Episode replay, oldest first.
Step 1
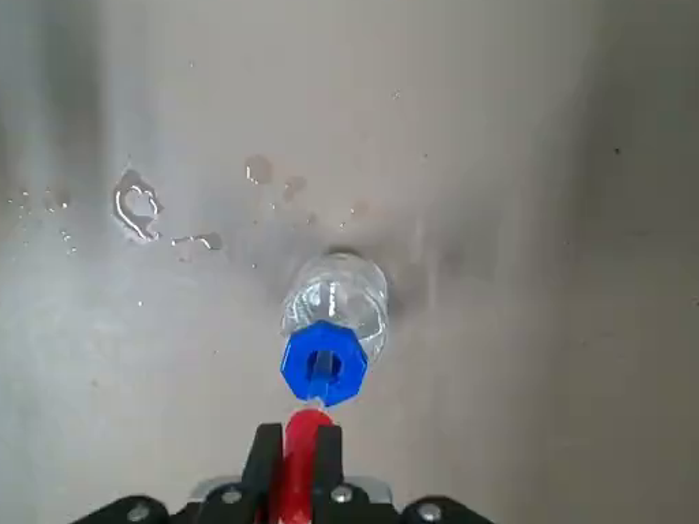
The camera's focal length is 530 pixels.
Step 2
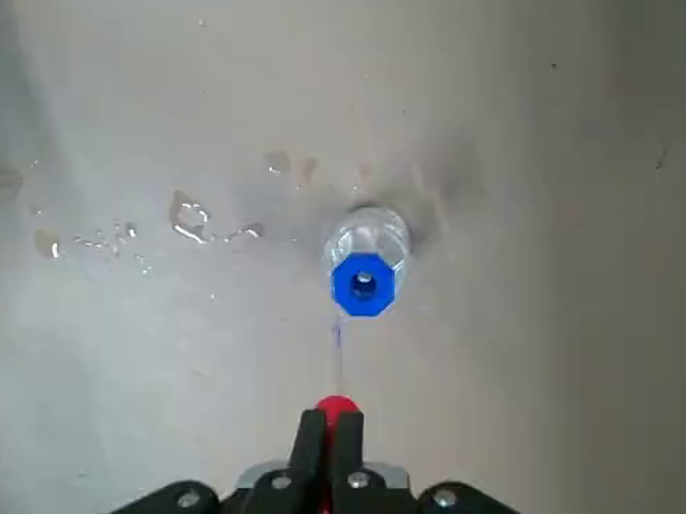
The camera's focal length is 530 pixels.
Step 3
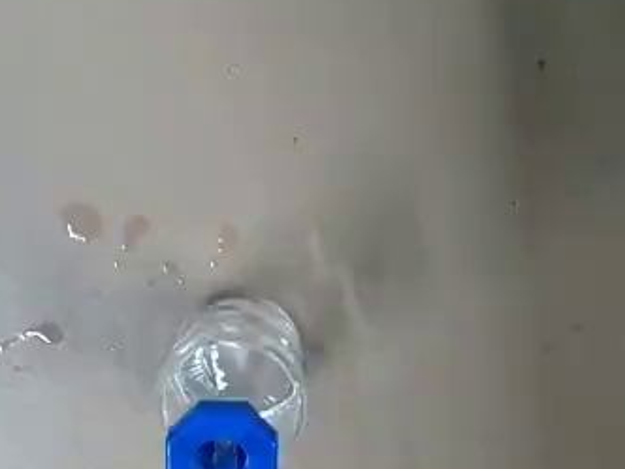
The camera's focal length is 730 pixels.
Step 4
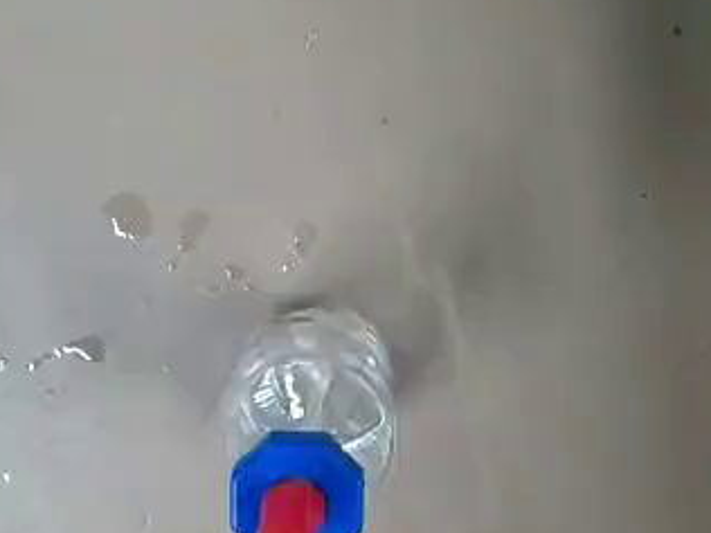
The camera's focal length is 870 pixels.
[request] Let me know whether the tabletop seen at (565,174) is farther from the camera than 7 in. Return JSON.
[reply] {"result": true}
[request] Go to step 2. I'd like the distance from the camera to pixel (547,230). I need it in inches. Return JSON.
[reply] {"result_in": 14.6}
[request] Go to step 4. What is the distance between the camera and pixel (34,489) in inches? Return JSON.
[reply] {"result_in": 13.1}
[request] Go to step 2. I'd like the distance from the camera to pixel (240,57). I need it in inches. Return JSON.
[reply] {"result_in": 14.3}
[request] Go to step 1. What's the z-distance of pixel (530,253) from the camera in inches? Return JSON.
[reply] {"result_in": 12.1}
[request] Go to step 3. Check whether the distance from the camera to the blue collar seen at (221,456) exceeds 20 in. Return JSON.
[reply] {"result": false}
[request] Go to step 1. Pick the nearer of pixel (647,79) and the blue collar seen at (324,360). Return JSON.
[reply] {"result": "blue collar seen at (324,360)"}
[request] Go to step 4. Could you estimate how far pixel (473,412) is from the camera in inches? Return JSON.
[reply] {"result_in": 12.8}
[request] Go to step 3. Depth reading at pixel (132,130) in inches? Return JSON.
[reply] {"result_in": 11.9}
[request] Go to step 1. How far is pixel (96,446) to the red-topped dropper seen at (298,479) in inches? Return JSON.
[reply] {"result_in": 10.9}
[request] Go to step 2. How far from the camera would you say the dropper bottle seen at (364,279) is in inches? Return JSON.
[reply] {"result_in": 11.6}
